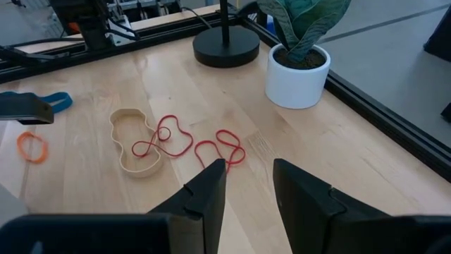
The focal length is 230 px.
Report fingertip-to-potted plant range. No need to be exact. Write numbers in words.
Answer:
Two hundred sixty-three millimetres.
The black frame rail at x=426, y=148, left of the hand or right of it?
Answer:
Right.
Tell me whether the jaws would still fall short of the black frame rail at x=426, y=148 once pushed 400 millimetres along their axis. True or false?
Answer:
False.
